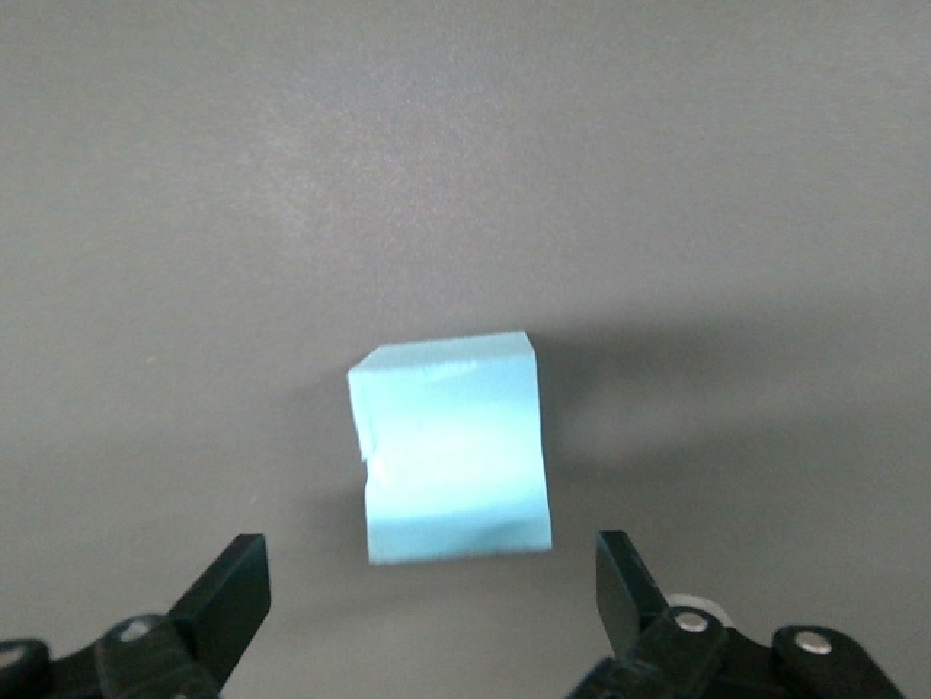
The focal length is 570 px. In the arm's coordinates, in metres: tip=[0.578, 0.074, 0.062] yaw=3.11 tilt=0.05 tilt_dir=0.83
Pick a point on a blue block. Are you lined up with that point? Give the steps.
Blue block: pixel (444, 408)
Spot straight below the gripper: (437, 553)
Gap right in the picture ≈ 0.004 m
Gap up in the picture ≈ 0.045 m
Picture right, in the arm's axes = (cos(yaw), sin(yaw)) = (cos(3.11), sin(3.11)) = (-1.000, 0.032)
Picture up, in the arm's axes = (-sin(yaw), cos(yaw)) = (-0.032, -1.000)
Move = gap right × picture right + gap up × picture up = 0.004 × (-1.000, 0.032) + 0.045 × (-0.032, -1.000) = (-0.005, -0.045) m
Target = tip + move = (0.578, 0.074) + (-0.005, -0.045) = (0.573, 0.029) m
Length of the move = √((-0.005)² + (-0.045)²) = 0.045 m
Lined up (within 0.02 m)? 0.045 ≥ 0.02, so no
